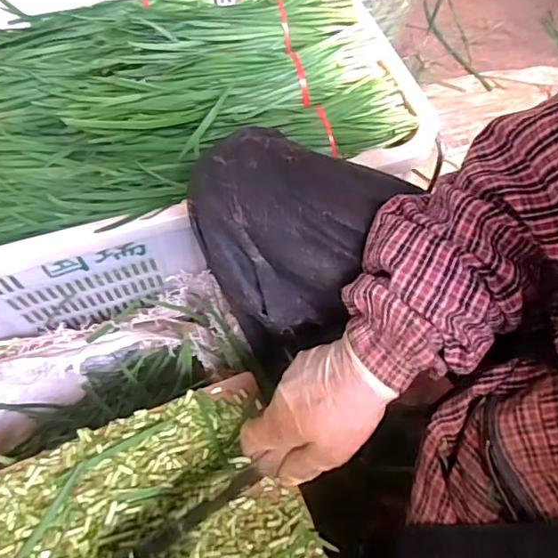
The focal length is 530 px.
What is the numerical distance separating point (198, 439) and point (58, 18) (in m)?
0.567

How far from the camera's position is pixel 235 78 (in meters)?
0.588

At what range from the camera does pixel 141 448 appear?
492 mm

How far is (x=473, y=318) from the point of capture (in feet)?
1.156

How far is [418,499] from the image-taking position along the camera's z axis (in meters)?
0.441

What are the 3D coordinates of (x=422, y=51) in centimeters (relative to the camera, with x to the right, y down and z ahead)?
(29.2, -46.5, 104.5)

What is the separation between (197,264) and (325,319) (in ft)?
0.638

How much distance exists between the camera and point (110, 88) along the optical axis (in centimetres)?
57.5

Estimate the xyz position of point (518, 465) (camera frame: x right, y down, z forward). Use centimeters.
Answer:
(16.9, 13.0, 38.0)

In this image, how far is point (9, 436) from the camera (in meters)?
0.710

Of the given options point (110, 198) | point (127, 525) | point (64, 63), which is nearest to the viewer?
point (127, 525)

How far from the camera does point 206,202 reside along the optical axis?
1.381ft

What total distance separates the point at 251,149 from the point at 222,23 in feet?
0.968

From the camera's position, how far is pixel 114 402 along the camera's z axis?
70.5 cm

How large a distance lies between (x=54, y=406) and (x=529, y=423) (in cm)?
59.6

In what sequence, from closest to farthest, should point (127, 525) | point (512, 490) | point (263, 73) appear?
1. point (512, 490)
2. point (127, 525)
3. point (263, 73)

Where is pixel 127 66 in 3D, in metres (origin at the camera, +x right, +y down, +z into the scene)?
(-0.172, -0.245, 0.597)

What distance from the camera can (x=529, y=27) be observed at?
1075 millimetres

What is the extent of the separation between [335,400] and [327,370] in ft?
0.075

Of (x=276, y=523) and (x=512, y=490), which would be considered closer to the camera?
(x=512, y=490)

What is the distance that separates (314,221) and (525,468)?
0.234m

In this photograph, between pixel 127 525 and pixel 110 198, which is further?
pixel 110 198

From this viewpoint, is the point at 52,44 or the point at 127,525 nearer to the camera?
the point at 127,525
